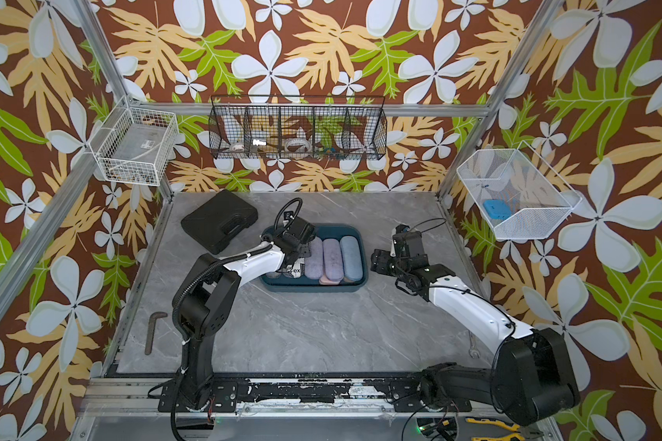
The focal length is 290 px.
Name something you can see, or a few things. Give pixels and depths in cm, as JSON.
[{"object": "pink hard glasses case", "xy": [324, 280], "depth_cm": 93.5}, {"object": "white wire basket", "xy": [134, 145], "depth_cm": 86.4}, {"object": "black wire basket", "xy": [247, 126], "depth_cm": 97.8}, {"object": "black plastic tool case", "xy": [219, 218], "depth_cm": 107.0}]
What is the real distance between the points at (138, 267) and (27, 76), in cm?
65.8
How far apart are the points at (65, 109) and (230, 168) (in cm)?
56.6
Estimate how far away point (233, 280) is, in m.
0.51
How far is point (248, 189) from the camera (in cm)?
126.1
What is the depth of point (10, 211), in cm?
54.9
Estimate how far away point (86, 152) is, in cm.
75.4
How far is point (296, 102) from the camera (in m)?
0.95
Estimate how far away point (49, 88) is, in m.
0.65
